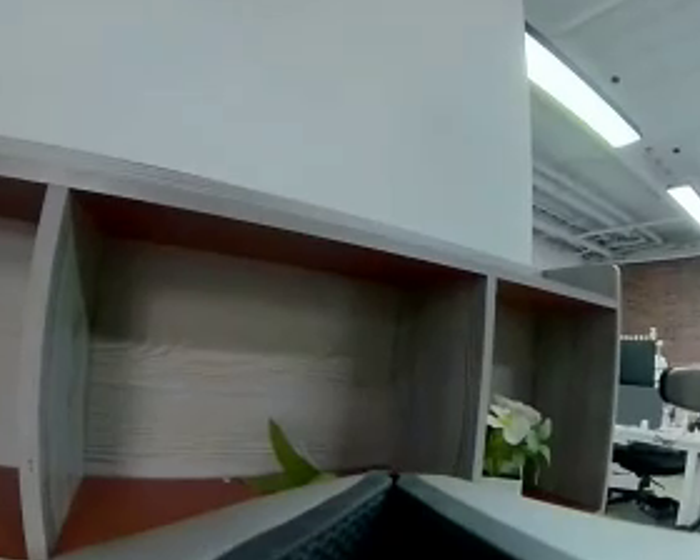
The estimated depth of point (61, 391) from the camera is 200 millimeters.
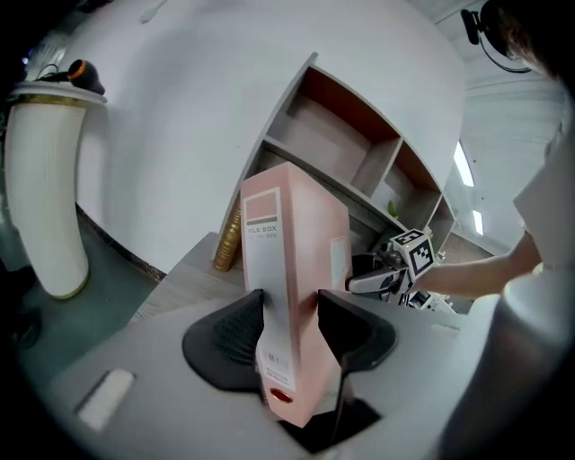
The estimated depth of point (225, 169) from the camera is 382 millimeters.
